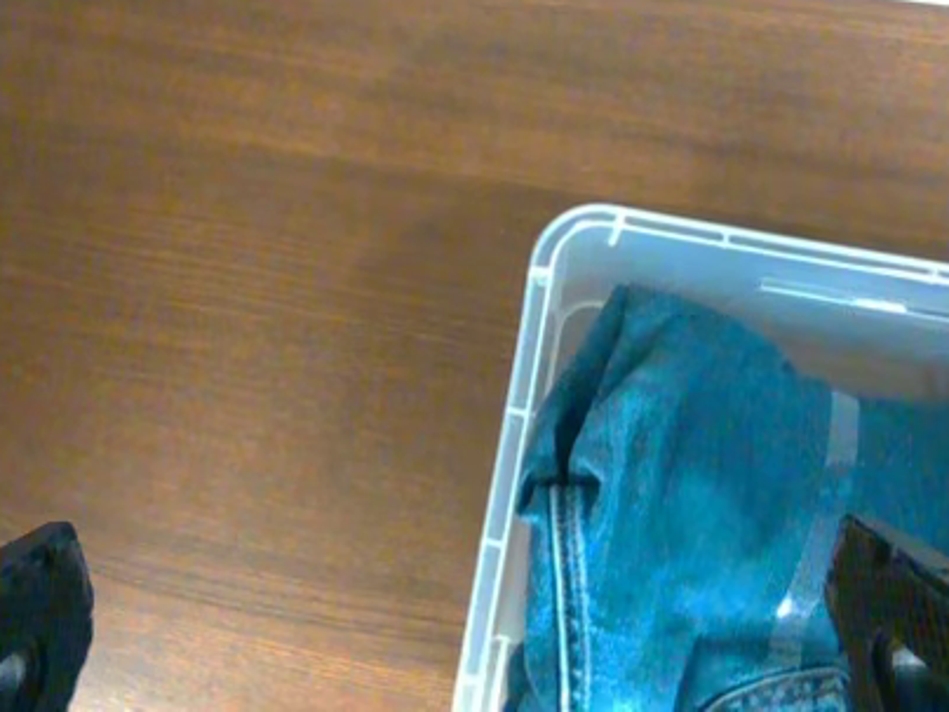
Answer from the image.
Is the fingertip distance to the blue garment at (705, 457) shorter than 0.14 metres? No.
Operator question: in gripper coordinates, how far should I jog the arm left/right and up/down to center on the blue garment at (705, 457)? Right 0.103 metres and down 0.133 metres.
